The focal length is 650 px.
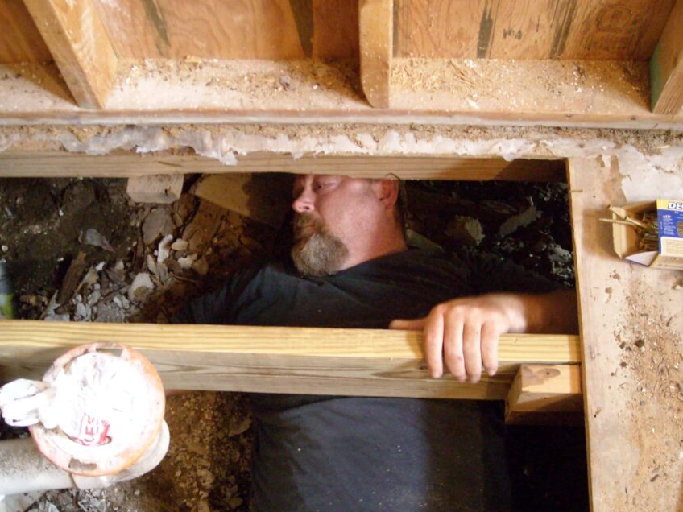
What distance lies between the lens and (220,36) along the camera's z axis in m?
1.28

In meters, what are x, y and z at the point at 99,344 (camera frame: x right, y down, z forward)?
(-0.43, 0.16, 1.14)

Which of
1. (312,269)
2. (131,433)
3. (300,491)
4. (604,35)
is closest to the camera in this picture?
(131,433)

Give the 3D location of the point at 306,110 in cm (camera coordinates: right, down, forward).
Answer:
(-7, -29, 130)

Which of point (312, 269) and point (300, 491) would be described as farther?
point (312, 269)

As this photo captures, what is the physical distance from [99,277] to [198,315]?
1.38 feet

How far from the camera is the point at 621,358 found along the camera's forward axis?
117 centimetres

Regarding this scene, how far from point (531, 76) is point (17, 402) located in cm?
110

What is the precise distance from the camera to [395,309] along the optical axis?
1689 mm

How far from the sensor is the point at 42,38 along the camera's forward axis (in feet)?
4.19

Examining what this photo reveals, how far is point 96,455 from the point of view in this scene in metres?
1.02

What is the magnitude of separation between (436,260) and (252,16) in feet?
2.83

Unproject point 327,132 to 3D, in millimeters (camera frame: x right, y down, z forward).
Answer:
(-30, -257, 1351)

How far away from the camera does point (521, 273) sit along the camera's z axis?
1.71 m

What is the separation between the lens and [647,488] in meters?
1.11

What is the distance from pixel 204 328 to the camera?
1233 mm

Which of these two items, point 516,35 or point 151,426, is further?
point 516,35

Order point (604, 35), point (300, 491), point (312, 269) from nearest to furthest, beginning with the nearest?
point (604, 35) < point (300, 491) < point (312, 269)

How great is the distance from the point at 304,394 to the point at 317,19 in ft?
2.55

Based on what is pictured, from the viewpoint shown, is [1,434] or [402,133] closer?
[402,133]

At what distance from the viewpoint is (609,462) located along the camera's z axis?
3.69 feet

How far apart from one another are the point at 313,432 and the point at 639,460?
2.31ft

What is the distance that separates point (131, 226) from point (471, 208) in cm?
110
